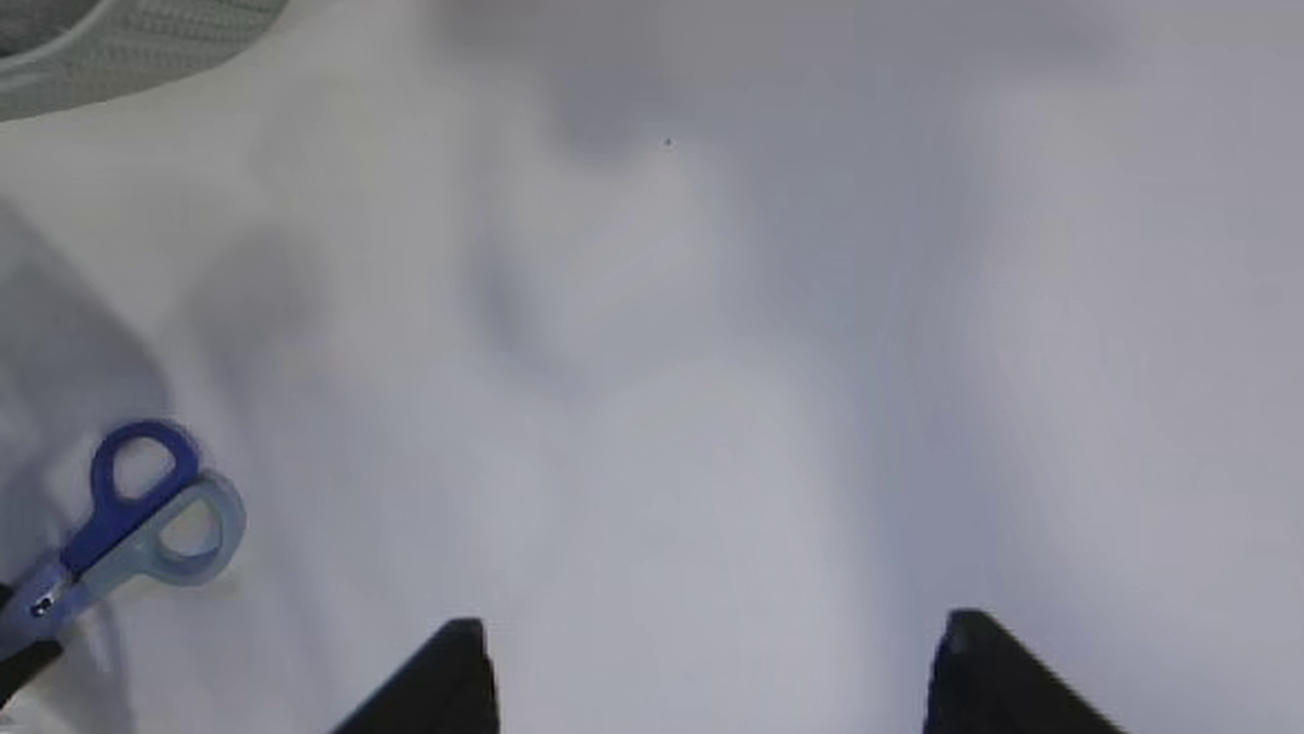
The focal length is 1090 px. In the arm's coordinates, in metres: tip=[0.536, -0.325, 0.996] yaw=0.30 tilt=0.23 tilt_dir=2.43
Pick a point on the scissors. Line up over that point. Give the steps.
Scissors: at (123, 528)
Where the gripper would land: (779, 352)
Offset right in the image ≈ -0.194 m
Offset up in the image ≈ -0.055 m
Image right, in the arm's axes = (cos(yaw), sin(yaw)) = (cos(0.30), sin(0.30)) = (0.955, 0.296)
Image up, in the arm's axes = (-sin(yaw), cos(yaw)) = (-0.296, 0.955)
Move = offset right · image right + offset up · image up = -0.194 · (0.955, 0.296) + (-0.055) · (-0.296, 0.955) = (-0.169, -0.110) m
New position = tip + move = (0.536, -0.325) + (-0.169, -0.110) = (0.367, -0.435) m
Distance to move = √((-0.169)² + (-0.110)²) = 0.202 m
Lined up before moving (within 0.02 m)? 0.202 ≥ 0.02, so no
